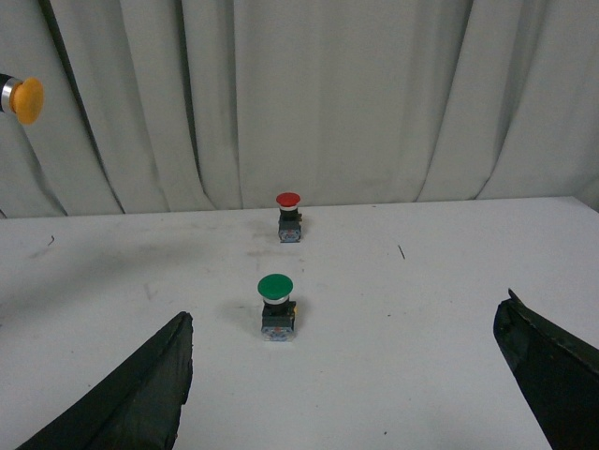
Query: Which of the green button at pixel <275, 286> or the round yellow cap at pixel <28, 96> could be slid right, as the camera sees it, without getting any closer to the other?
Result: the green button
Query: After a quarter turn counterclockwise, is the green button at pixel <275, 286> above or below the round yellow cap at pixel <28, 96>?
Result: above
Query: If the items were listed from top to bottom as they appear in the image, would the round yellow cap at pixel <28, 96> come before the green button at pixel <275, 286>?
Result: yes
